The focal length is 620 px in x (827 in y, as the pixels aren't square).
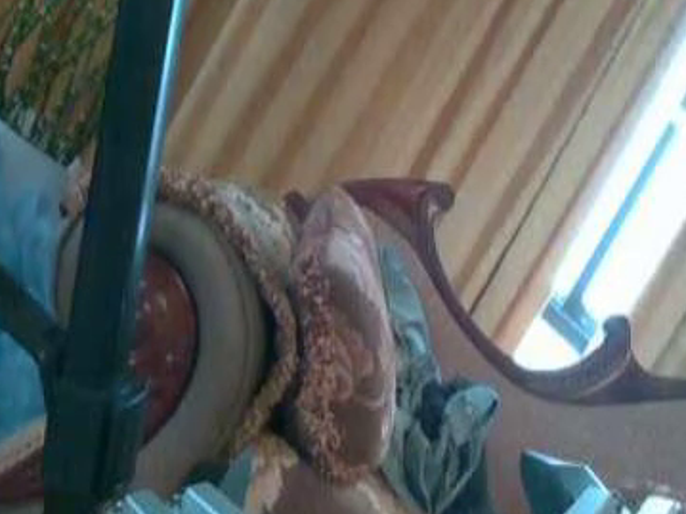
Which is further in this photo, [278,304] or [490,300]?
[490,300]

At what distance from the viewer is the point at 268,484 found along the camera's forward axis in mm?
840

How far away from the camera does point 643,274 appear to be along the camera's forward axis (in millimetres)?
2287

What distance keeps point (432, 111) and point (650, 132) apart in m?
0.848

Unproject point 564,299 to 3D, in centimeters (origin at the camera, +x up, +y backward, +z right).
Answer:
(-12.0, -236.1, 85.0)

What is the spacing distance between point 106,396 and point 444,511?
3.718ft

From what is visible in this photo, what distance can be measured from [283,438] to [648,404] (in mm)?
1261

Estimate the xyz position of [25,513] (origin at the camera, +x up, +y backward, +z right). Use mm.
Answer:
(-264, -862, -435)

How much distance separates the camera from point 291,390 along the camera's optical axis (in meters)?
0.905

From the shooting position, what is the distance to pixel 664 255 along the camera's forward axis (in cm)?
227.3

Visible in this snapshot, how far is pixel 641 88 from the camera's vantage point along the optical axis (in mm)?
2198

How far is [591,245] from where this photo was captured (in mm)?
2367

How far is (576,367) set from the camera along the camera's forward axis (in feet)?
5.732

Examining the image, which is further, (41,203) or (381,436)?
(41,203)

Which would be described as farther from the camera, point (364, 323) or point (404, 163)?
point (404, 163)

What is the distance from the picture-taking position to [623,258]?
2.371 metres

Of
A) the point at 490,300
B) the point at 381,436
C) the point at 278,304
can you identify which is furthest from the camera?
the point at 490,300

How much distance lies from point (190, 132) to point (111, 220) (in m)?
1.915

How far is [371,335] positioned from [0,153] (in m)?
0.915

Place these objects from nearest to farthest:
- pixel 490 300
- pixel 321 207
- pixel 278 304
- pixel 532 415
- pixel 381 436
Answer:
pixel 278 304 < pixel 381 436 < pixel 321 207 < pixel 532 415 < pixel 490 300

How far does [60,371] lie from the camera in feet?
1.005

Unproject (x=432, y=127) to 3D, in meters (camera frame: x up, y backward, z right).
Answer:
(0.346, -2.212, 0.322)

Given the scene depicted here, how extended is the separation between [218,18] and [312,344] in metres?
1.548
